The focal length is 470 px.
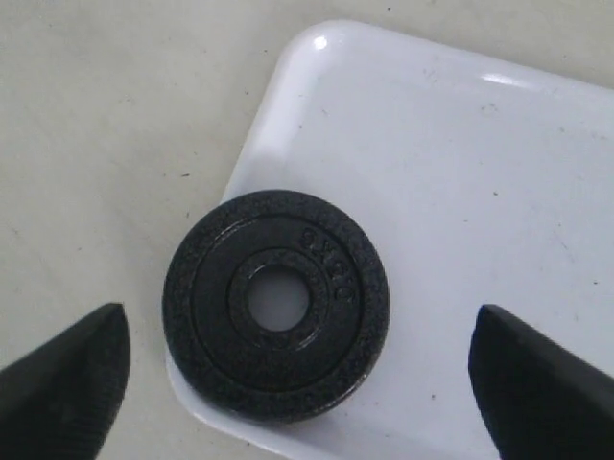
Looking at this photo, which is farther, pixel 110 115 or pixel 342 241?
pixel 110 115

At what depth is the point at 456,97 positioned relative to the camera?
0.755ft

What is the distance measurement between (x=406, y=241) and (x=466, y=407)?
0.233 ft

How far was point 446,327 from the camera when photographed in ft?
0.66

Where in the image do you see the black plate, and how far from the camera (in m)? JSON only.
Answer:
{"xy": [206, 317], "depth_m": 0.187}

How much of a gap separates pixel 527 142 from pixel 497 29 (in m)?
0.06

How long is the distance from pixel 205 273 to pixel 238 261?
0.045 feet

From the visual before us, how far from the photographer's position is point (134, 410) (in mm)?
197

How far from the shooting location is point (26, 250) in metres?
0.22

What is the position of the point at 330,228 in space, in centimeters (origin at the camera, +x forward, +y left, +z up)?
(19.6, -1.1, -0.8)

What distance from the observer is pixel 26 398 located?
3.06 inches

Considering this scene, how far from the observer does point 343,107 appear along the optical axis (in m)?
0.23

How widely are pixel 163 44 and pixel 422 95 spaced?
0.445ft

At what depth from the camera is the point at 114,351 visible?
0.11 meters

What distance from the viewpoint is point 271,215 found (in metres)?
0.20

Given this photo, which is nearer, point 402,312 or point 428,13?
point 402,312

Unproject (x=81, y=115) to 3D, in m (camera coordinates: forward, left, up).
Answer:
(0.238, 0.112, 0.047)

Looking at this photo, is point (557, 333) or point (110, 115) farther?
point (110, 115)
